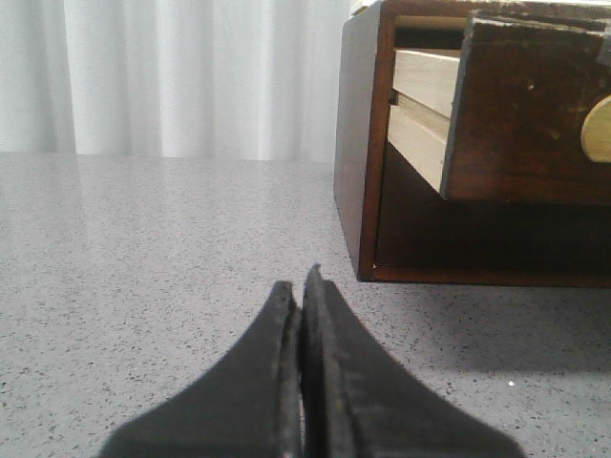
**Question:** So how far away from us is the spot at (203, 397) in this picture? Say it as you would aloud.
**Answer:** Seven centimetres

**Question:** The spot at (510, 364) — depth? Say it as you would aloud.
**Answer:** Twenty-eight centimetres

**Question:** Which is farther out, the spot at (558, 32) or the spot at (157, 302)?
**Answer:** The spot at (157, 302)

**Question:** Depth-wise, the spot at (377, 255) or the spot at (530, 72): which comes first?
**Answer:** The spot at (530, 72)

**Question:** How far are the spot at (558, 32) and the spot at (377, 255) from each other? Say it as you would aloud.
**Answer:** Twenty-one centimetres

